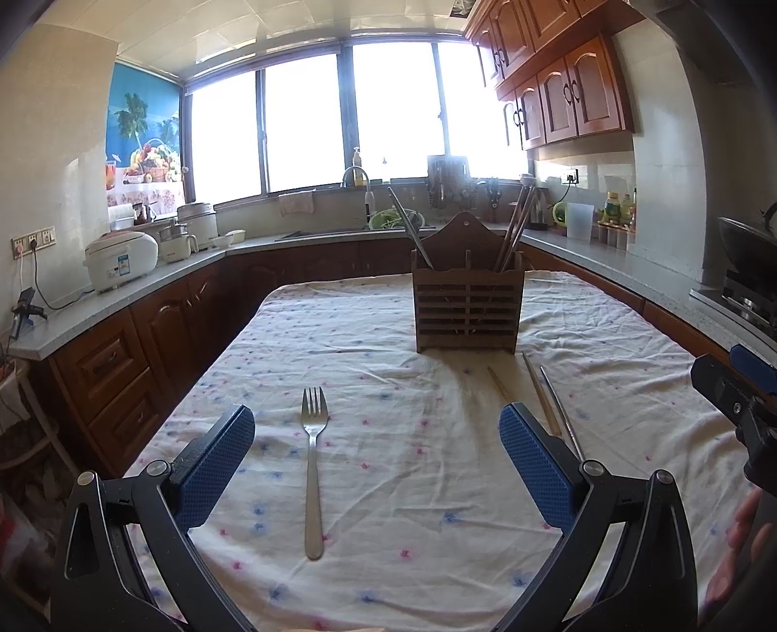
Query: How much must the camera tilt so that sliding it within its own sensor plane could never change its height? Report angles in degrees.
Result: 67
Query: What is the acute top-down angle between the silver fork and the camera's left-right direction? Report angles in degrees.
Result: 82
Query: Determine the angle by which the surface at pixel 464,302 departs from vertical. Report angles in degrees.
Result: 4
